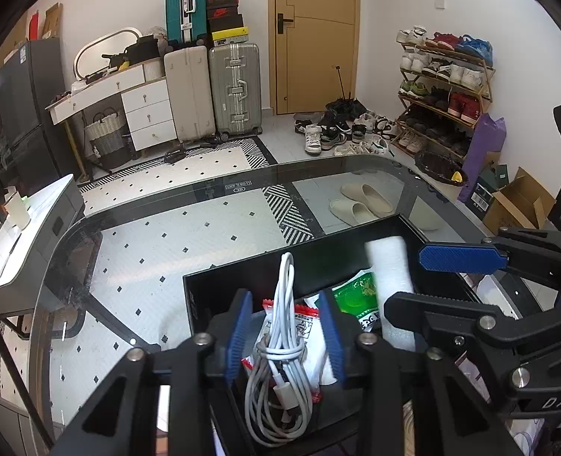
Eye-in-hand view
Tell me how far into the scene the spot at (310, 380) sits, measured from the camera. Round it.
Somewhere near 12 cm.

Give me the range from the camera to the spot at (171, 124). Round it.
The spot at (171, 124) sits about 140 cm away.

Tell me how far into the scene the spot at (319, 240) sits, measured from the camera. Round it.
Roughly 16 cm.

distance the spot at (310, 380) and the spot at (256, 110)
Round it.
Around 172 cm, point to point.

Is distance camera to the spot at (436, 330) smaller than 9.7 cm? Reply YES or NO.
YES

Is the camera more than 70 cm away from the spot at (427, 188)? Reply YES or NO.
NO

